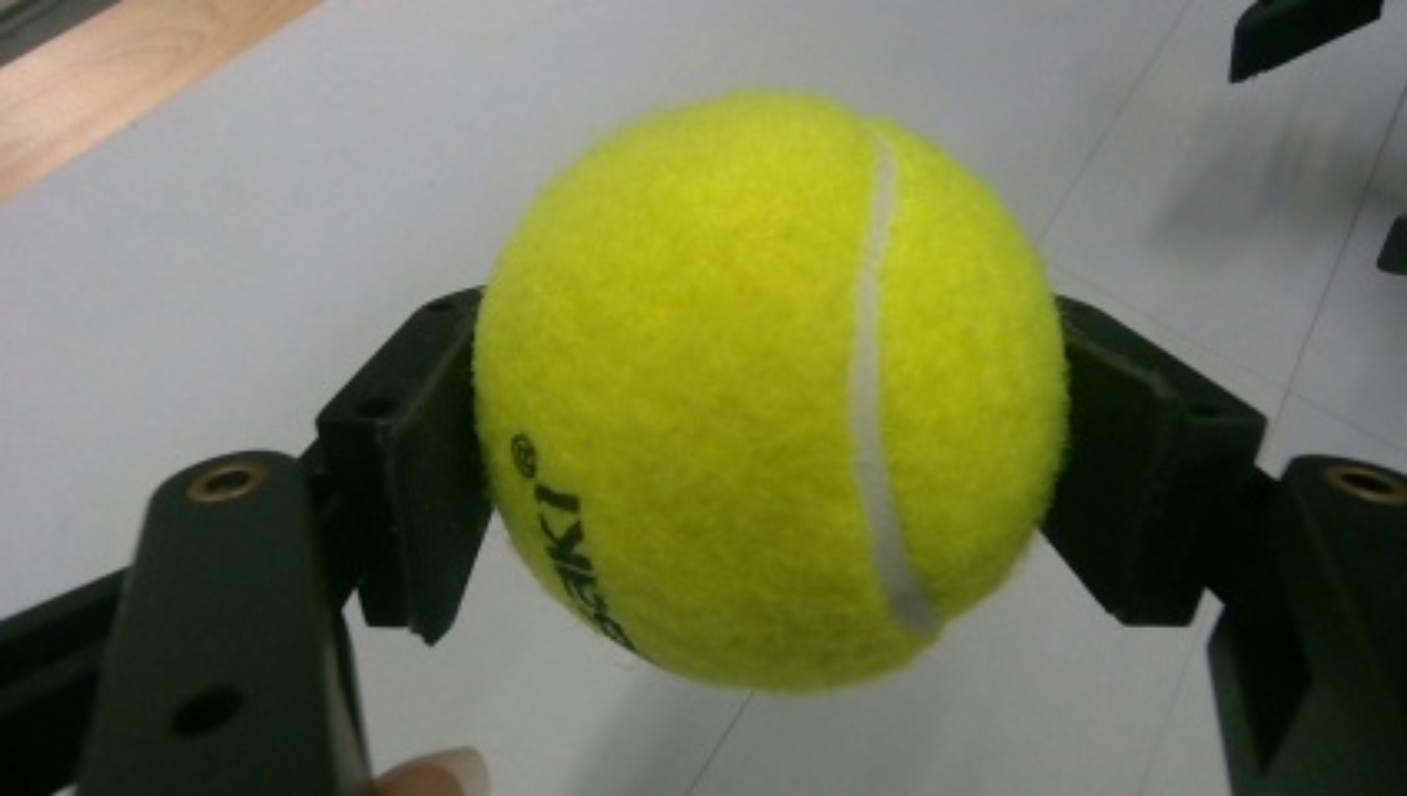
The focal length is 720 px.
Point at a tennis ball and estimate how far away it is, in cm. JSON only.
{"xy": [768, 356], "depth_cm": 5.0}
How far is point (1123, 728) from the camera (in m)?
0.19
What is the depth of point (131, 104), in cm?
30.7
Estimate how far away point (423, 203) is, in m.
0.26
